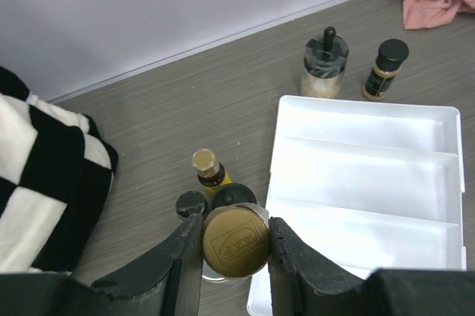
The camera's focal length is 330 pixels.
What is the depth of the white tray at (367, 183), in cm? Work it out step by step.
Actual span ≈ 26.9 cm
Edges: (270, 182), (461, 196)
Span in the image = √((461 - 270)² + (196 - 182)²) = 192 px
Distance = focal length × actual span / span in the image = 330 × 26.9 / 192 = 46.2 cm
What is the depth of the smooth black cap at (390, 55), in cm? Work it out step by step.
Actual span ≈ 4.6 cm
Edges: (380, 68), (402, 41)
Span in the image = √((402 - 380)² + (68 - 41)²) = 35 px
Distance = focal length × actual span / span in the image = 330 × 4.6 / 35 = 43.4 cm
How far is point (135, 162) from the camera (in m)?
0.560
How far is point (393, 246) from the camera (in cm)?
46.2
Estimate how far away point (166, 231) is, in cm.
51.4
